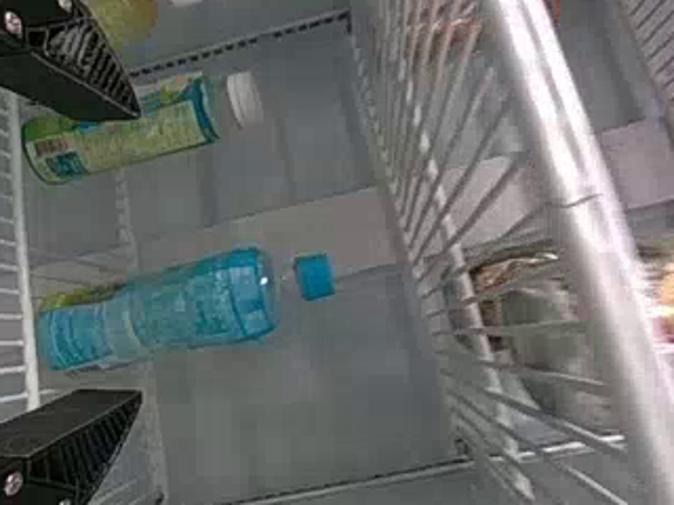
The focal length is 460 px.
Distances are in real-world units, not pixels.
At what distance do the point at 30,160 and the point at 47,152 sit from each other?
15 millimetres

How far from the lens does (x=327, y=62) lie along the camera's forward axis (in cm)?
50.9

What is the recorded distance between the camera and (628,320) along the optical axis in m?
0.11

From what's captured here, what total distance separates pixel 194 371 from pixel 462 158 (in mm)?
361

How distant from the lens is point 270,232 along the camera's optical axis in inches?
18.85

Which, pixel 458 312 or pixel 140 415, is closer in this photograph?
pixel 458 312

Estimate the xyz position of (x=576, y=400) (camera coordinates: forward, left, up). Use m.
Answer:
(0.178, -0.090, -0.056)

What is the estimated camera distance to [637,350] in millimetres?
106

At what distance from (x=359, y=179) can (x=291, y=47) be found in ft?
0.56

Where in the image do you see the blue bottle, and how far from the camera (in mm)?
[169, 310], 284 mm

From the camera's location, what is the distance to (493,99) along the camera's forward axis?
50.8 centimetres

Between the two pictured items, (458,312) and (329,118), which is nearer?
(458,312)

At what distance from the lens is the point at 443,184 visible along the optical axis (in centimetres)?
47.6

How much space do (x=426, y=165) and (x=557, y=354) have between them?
0.468 ft

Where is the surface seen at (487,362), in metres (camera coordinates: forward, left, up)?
(0.249, -0.080, -0.059)

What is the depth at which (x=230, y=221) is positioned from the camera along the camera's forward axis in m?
0.48

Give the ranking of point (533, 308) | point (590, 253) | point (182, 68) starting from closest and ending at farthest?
1. point (590, 253)
2. point (533, 308)
3. point (182, 68)

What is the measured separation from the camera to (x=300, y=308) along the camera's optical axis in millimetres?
476
